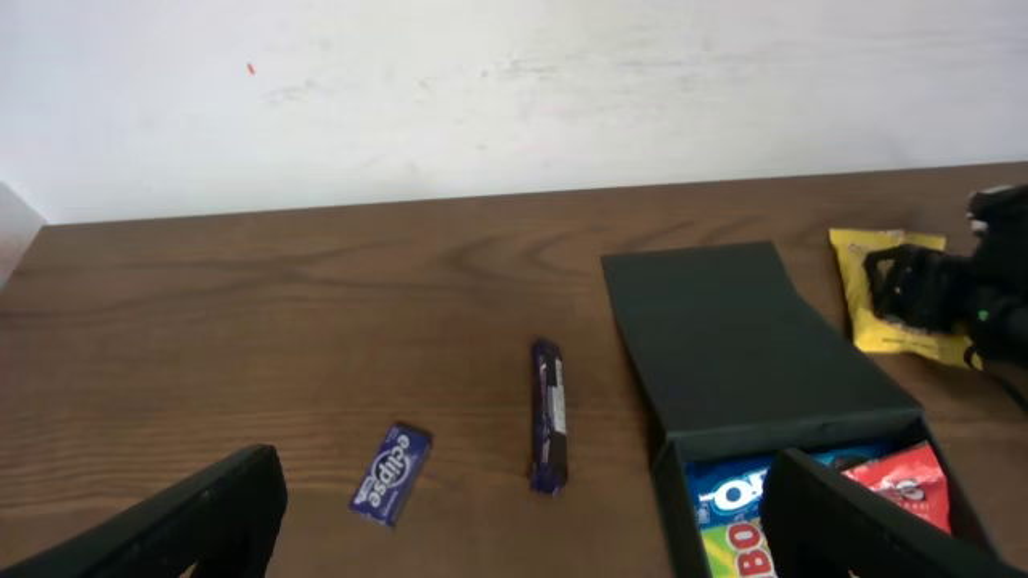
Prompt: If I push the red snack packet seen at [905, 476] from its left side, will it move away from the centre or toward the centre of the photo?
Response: away from the centre

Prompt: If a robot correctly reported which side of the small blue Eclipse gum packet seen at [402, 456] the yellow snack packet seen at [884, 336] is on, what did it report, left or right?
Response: right

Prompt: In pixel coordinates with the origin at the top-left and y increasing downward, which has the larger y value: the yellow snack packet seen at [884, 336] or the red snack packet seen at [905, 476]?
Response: the red snack packet

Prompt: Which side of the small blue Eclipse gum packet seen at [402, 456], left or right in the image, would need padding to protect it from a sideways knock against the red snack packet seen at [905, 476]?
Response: right

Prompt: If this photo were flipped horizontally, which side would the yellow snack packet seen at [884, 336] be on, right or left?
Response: left

